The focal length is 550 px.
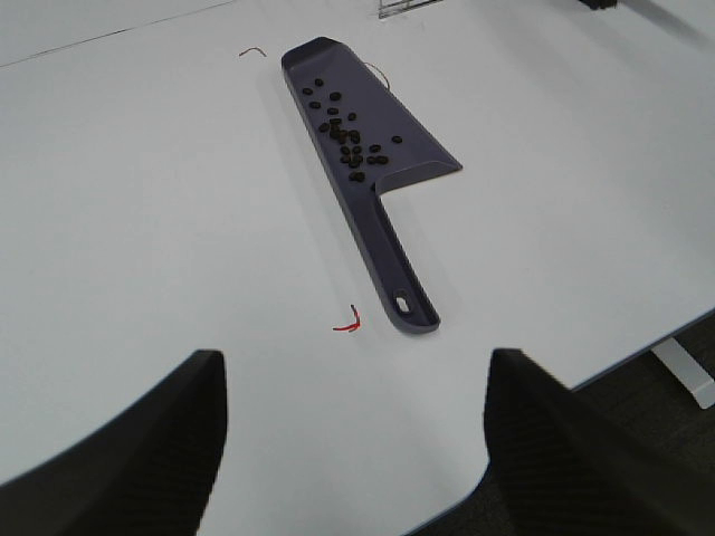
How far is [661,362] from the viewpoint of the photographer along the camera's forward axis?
1049 mm

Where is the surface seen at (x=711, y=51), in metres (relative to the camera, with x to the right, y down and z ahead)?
(0.344, -0.186, 0.538)

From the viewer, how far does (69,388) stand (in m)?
0.370

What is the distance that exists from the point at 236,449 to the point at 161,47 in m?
0.419

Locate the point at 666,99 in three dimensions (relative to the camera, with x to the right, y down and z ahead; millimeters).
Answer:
(281, -130, 504)

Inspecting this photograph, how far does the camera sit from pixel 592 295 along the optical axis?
0.394 m

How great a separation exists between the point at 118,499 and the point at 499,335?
0.337 metres

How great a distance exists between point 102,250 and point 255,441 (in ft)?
0.651

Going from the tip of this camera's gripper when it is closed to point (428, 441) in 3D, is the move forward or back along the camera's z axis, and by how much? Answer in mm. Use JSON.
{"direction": "forward", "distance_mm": 220}

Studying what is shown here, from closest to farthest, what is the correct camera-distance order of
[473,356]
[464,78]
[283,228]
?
[473,356] < [283,228] < [464,78]

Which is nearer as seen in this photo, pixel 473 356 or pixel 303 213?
pixel 473 356

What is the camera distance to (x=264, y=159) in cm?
48.0

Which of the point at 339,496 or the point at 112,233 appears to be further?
the point at 112,233

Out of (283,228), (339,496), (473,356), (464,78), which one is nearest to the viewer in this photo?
(339,496)

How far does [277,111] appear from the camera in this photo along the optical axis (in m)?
0.514

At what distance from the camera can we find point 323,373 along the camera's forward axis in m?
0.369

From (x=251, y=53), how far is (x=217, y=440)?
1.680ft

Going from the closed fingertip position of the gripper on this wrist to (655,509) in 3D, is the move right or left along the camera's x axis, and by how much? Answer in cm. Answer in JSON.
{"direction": "right", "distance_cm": 3.5}

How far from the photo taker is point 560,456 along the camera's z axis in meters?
0.085

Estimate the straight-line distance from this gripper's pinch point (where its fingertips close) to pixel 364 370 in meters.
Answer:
0.254

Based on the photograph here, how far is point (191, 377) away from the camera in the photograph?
100mm

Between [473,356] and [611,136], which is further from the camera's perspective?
[611,136]

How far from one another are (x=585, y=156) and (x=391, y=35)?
0.771 ft

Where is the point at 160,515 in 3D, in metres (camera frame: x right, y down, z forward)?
(-0.029, 0.041, 0.084)

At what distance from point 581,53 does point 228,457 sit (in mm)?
481

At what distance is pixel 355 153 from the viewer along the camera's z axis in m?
0.473

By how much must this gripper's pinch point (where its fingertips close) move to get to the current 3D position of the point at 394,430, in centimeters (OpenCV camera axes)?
(2.5, 8.5, 22.5)
